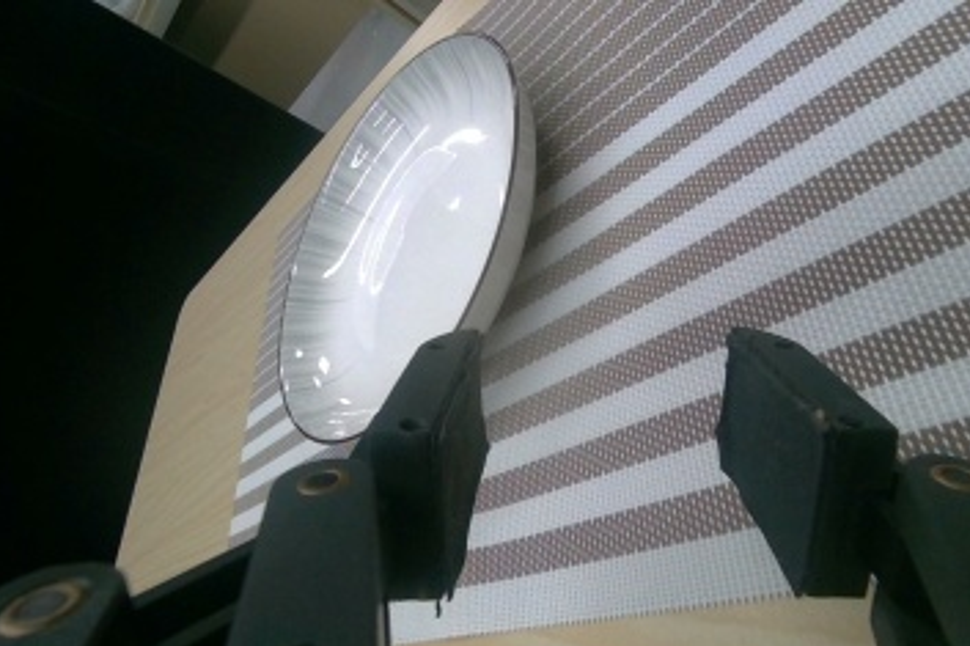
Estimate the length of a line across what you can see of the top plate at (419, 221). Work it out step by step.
Physical size ≈ 17.2 cm
Edge pixels: (314, 438), (505, 57)
Apparent size = √((505 − 314)² + (438 − 57)²) = 426 px
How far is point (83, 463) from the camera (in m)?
1.185
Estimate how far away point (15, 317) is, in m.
1.154
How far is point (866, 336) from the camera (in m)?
0.135
